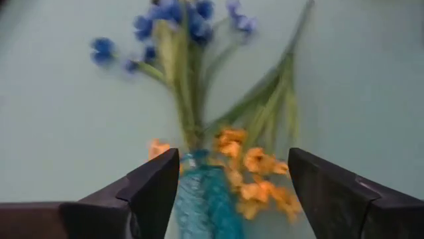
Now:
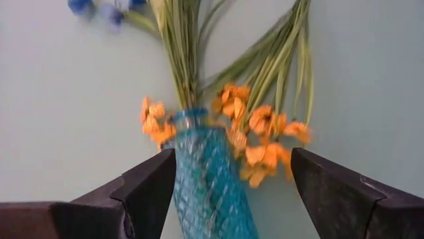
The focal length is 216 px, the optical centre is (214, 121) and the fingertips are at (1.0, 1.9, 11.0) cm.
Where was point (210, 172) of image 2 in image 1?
[212, 207]
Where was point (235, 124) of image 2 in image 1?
[232, 164]
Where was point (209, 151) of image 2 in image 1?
[210, 188]
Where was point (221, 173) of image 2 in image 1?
[220, 208]
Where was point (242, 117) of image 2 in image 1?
[238, 157]
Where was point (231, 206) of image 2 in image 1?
[229, 238]
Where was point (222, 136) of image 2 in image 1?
[221, 174]
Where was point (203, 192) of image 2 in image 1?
[206, 225]
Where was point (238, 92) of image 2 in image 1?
[234, 135]
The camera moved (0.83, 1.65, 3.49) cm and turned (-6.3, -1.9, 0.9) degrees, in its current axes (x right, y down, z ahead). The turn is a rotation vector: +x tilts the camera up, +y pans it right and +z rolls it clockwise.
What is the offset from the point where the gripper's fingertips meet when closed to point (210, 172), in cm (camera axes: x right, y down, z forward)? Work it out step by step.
In image 1: (212, 207)
Lens distortion: small
With the camera's turn undone = (212, 207) rotated by (6.3, 1.9, -0.9) degrees = (220, 181)
Disparity in x = 220 - 210 = 10 px
Pixels from centre = 220 - 214 = 6 px
Depth = (focal length * move right - pixels from centre * move ahead) / disparity = (216 * 0.83 - 6 * 3.49) / 10 = (179.28 - 20.94) / 10 = 158.34 / 10 = 15.8 cm
Right of the camera = (x - centre x) * depth / focal length = (210 - 214) * 15.8 / 216 = -0.3 cm
Down from the camera = (y - centre y) * depth / focal length = (172 - 121) * 15.8 / 216 = 3.7 cm
From the fingertips = (right, down, depth) - fingertips = (-0.3, 3.7, 15.8) - (1.0, 1.9, 11.0) = (-1.3, 1.8, 4.8) cm
Would closing now pinch that exact spot? no
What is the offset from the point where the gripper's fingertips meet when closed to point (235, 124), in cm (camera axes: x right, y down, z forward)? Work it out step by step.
In image 1: (232, 164)
Lens distortion: small
With the camera's turn undone = (232, 164) rotated by (6.3, 1.9, -0.9) degrees = (239, 140)
Disparity in y = 140 - 124 = 16 px
Pixels from centre = 140 - 121 = 19 px
Depth = (focal length * move down - pixels from centre * move ahead) / disparity = (216 * 1.65 - 19 * 3.49) / 16 = (356.4 - 66.31) / 16 = 290.09 / 16 = 18.1 cm
Right of the camera = (x - centre x) * depth / focal length = (235 - 214) * 18.1 / 216 = 1.8 cm
Down from the camera = (y - centre y) * depth / focal length = (124 - 121) * 18.1 / 216 = 0.3 cm
From the fingertips = (right, down, depth) - fingertips = (1.8, 0.3, 18.1) - (1.0, 1.9, 11.0) = (0.8, -1.6, 7.1) cm
Would closing now pinch that exact spot? no
